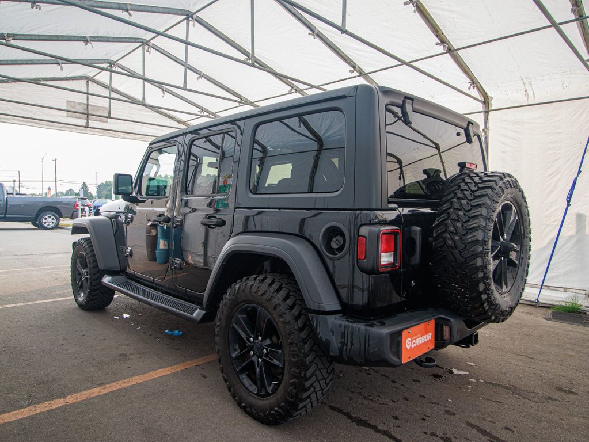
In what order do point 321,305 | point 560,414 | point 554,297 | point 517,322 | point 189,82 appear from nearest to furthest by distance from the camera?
point 321,305
point 560,414
point 517,322
point 554,297
point 189,82

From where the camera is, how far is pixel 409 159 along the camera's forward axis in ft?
7.59

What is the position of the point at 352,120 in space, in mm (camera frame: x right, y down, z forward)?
(317, -553, 2115)

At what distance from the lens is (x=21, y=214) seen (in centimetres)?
1452

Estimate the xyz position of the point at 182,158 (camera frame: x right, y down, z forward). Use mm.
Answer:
(-988, -550, 3379)

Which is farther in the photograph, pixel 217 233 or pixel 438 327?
pixel 217 233

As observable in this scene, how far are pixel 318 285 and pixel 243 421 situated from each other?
3.28 feet

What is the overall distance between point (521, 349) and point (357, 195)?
2.77m

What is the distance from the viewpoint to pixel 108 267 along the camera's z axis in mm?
4078

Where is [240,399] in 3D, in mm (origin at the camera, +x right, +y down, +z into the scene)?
(-331, 1095, 2352)

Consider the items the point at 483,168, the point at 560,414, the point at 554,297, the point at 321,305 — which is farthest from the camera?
the point at 554,297

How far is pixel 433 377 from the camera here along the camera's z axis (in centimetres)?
295

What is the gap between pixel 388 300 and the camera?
206cm

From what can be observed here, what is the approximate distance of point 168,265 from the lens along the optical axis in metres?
3.34

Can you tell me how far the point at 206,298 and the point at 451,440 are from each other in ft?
5.69

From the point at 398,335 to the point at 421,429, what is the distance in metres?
0.76

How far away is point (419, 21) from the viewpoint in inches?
203

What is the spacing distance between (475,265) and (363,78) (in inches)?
232

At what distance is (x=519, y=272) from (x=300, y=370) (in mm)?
1594

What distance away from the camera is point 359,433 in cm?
219

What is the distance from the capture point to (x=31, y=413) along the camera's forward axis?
7.57 feet

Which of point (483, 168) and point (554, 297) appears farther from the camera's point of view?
point (554, 297)

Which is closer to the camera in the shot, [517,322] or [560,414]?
[560,414]
